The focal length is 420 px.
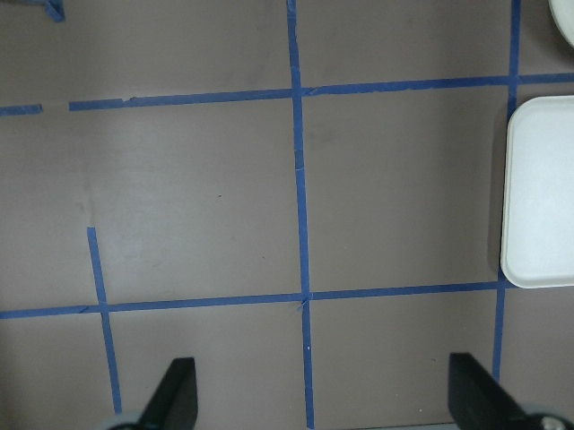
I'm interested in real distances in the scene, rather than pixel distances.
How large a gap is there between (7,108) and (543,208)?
0.62 m

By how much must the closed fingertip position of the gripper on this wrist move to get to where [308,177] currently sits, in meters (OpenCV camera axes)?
(0.011, -0.100, 0.316)

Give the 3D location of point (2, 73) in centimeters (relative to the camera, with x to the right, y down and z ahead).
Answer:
(-31.0, -15.4, 44.7)

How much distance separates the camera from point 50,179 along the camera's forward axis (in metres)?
0.47

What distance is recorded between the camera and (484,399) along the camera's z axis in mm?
118

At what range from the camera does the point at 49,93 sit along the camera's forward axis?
0.45m

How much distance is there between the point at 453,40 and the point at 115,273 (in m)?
0.47

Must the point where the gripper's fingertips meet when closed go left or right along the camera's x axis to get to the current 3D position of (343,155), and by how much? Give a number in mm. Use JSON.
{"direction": "right", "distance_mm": 50}

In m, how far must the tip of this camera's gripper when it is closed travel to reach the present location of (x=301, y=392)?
0.41

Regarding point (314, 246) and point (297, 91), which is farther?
point (314, 246)

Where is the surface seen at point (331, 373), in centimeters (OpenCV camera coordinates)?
(5.4, 20.1, 52.9)

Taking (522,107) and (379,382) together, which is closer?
(522,107)

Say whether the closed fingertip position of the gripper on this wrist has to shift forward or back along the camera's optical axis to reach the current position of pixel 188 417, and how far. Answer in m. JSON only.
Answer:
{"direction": "back", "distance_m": 0.025}

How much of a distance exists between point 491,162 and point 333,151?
0.18 meters

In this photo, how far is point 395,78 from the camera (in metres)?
0.46

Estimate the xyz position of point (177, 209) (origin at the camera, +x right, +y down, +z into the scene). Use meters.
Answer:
(-0.129, -0.007, 0.482)

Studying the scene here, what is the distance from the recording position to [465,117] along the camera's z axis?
0.46 metres

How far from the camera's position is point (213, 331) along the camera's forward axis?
1.692 feet

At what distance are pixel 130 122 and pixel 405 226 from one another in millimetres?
334

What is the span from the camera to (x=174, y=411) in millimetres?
119

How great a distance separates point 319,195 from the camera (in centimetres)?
48.1

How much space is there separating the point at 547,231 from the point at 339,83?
0.988 ft

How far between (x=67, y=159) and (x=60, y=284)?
0.15m

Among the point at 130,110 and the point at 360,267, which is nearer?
the point at 130,110

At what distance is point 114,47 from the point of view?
1.456 feet
